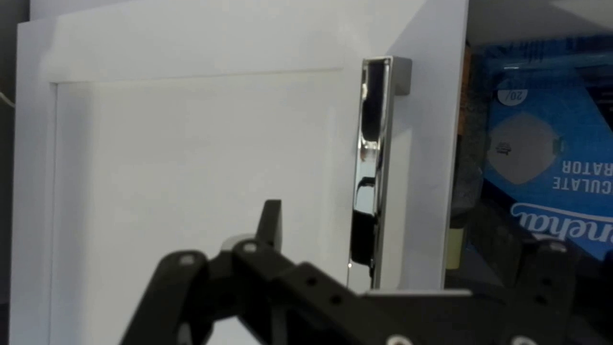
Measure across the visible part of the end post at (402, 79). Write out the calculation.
Real size: about 1.7 cm
Edge pixels: (402, 57), (402, 95)
Apparent size = 95 - 57 = 38 px
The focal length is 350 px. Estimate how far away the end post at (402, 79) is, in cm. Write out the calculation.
Distance = focal length * real size / apparent size = 350 * 1.7 / 38 = 15.7 cm
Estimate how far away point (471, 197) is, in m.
0.284
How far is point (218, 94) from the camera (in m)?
0.229
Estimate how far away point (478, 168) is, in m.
0.279
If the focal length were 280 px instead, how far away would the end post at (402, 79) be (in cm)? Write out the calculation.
Distance = focal length * real size / apparent size = 280 * 1.7 / 38 = 12.5 cm
